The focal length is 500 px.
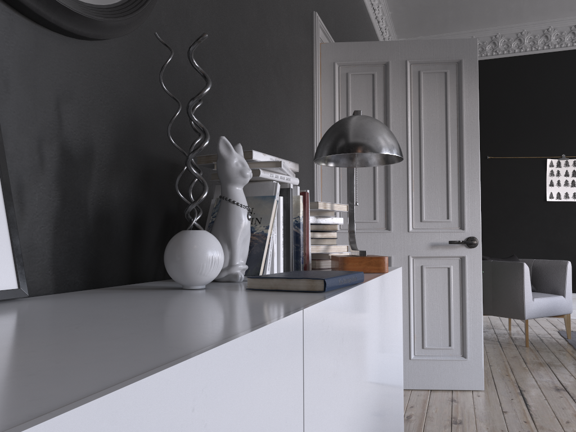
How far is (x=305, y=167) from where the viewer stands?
3.10m

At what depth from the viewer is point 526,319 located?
471 cm

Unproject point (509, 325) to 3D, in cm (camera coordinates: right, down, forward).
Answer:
(249, 112, 559)

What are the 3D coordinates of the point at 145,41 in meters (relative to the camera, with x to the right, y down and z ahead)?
(-0.43, -0.56, 1.51)

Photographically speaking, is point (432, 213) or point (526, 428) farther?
point (432, 213)

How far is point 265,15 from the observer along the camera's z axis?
248 cm

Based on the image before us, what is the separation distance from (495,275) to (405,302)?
2.06 m

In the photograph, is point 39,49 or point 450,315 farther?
point 450,315

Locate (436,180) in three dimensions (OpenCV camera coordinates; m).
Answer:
(1.01, -0.31, 3.40)

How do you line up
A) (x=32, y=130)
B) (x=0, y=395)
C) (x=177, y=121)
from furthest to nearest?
(x=177, y=121)
(x=32, y=130)
(x=0, y=395)

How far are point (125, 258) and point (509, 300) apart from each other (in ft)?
14.2

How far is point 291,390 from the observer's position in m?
0.71

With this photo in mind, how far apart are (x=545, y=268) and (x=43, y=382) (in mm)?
5661

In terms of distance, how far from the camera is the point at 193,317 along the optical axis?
0.70 m

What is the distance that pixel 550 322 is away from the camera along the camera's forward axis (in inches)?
242

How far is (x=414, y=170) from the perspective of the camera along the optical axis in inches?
134

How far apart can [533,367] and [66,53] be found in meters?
4.00

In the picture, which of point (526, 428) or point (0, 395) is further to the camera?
point (526, 428)

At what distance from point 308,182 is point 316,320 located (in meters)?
2.36

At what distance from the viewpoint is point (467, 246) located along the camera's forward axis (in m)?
3.35

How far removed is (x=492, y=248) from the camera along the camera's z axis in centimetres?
680

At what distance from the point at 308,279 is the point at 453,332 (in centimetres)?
261

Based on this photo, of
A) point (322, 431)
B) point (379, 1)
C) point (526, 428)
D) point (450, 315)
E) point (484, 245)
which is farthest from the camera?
point (484, 245)
